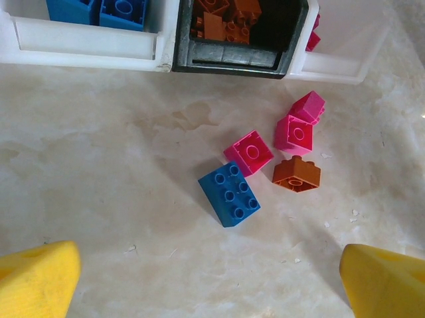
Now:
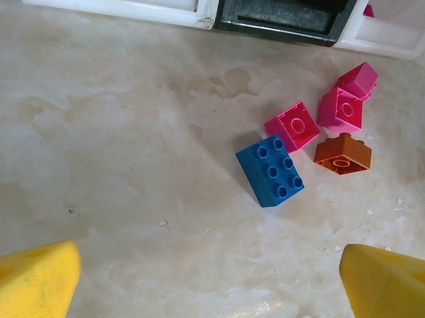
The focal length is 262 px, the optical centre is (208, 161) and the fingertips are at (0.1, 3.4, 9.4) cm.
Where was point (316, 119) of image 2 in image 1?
[273, 143]
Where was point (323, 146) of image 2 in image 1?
[279, 167]
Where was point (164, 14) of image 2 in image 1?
[126, 63]
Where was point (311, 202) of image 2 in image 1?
[270, 219]
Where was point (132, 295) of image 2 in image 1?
[104, 316]
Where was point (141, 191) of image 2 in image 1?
[111, 220]
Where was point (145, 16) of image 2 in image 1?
[109, 66]
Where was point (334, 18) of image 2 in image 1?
[280, 56]
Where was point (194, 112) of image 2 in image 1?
[158, 145]
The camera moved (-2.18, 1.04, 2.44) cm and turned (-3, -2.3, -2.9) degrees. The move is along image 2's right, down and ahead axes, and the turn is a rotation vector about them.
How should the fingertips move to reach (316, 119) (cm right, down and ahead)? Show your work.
Match in image 1: (273, 143)
Lens distortion: small
Corrected for the turn = (273, 143) rotated by (3, 2.3, 2.9) degrees = (286, 133)
Disparity in x = 286 - 316 = -30 px
Pixels from centre = 286 - 208 = 78 px
Depth = (focal length * move right - pixels from centre * move ahead) / disparity = (262 * (-2.18) - 78 * 2.44) / (-30) = (-571.16 - 190.32) / (-30) = -761.48 / (-30) = 25.4 cm
Right of the camera = (x - centre x) * depth / focal length = (316 - 208) * 25.4 / 262 = 10.5 cm
Down from the camera = (y - centre y) * depth / focal length = (119 - 161) * 25.4 / 262 = -4.1 cm
Offset = (right, down, depth) - fingertips = (10.5, -4.1, 25.4) - (0.1, 3.4, 9.4) = (10.4, -7.5, 16.0) cm
Between the fingers? no
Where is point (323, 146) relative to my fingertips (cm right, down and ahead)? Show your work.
Match in image 1: (279, 167)
Lens distortion: small
Corrected for the turn = (279, 167) rotated by (3, 2.3, 2.9) degrees = (290, 157)
Disparity in x = 290 - 323 = -33 px
Pixels from centre = 290 - 208 = 82 px
Depth = (focal length * move right - pixels from centre * move ahead) / disparity = (262 * (-2.18) - 82 * 2.44) / (-33) = (-571.16 - 200.08) / (-33) = -771.24 / (-33) = 23.4 cm
Right of the camera = (x - centre x) * depth / focal length = (323 - 208) * 23.4 / 262 = 10.3 cm
Down from the camera = (y - centre y) * depth / focal length = (146 - 161) * 23.4 / 262 = -1.3 cm
Offset = (right, down, depth) - fingertips = (10.3, -1.3, 23.4) - (0.1, 3.4, 9.4) = (10.2, -4.7, 14.0) cm
Between the fingers? no
